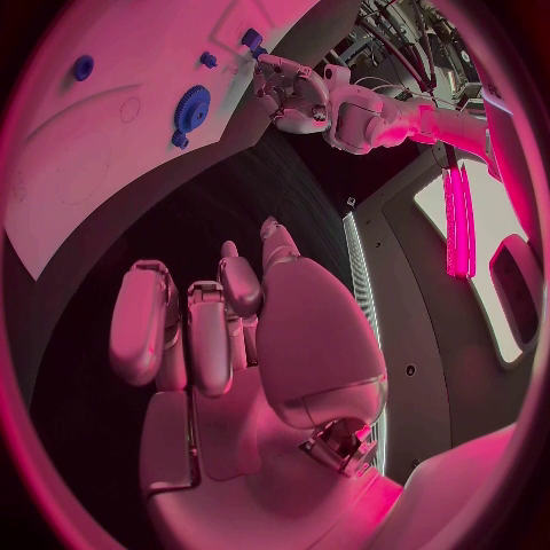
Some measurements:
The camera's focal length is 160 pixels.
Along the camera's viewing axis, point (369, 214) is 2.40 meters out.
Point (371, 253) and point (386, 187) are 1.31 meters apart.
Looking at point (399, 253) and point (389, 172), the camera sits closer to point (399, 253).
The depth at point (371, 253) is 2.03 meters.
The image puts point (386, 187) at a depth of 2.28 meters.
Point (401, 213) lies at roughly 1.81 meters from the camera.
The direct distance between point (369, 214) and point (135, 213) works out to 3.10 meters.
